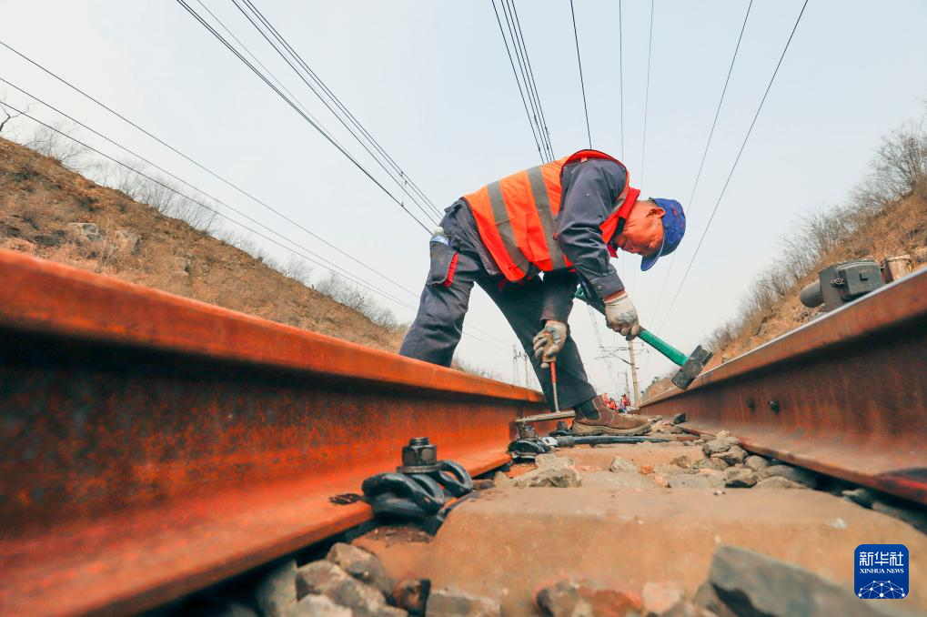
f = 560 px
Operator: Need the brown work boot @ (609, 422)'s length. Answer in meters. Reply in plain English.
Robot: The length of the brown work boot @ (609, 422) is about 0.28 m.
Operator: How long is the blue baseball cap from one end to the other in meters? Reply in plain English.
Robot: From one end to the other, the blue baseball cap is roughly 0.28 m.
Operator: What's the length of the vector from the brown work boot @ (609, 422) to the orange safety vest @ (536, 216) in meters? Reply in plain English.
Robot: The straight-line distance between the brown work boot @ (609, 422) and the orange safety vest @ (536, 216) is 0.80 m.
